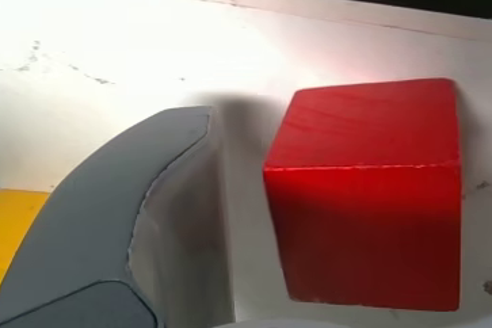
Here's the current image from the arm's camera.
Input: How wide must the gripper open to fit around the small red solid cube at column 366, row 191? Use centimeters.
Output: roughly 3.8 centimeters
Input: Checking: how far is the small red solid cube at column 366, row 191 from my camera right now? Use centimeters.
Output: roughly 10.6 centimeters
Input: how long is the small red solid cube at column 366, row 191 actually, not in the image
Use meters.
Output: roughly 0.054 meters
